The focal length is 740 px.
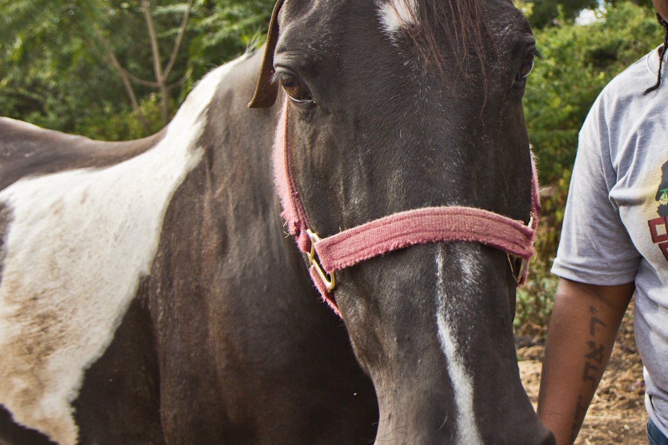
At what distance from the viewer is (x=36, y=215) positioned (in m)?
2.52

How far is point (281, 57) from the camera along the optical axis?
4.23 ft

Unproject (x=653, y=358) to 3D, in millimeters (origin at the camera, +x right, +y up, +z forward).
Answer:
(640, -276, 1406)

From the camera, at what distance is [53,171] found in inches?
108

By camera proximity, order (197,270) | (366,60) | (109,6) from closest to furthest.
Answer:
(366,60) < (197,270) < (109,6)

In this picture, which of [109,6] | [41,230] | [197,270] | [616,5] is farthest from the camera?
[616,5]

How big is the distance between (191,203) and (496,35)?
1.04 metres

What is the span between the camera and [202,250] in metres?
1.91

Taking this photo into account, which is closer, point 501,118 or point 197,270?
point 501,118

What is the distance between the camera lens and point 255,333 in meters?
1.72

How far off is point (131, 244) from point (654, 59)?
4.82 feet

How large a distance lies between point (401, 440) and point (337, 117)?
20.6 inches

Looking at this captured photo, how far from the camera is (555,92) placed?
703 cm

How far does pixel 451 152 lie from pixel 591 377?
66cm

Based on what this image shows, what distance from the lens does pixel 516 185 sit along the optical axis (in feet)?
4.08

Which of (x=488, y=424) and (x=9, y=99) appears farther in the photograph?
(x=9, y=99)

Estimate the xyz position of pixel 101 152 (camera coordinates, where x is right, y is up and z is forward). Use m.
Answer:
(-0.78, 0.25, 2.72)

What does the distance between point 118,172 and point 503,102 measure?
147 centimetres

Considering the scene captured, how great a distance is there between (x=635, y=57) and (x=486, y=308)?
36.3 ft

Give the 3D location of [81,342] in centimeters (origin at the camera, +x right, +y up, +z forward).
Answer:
(-68, -33, 223)

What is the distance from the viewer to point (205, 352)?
1.85 m

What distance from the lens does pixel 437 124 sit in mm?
1141

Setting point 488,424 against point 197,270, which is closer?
point 488,424
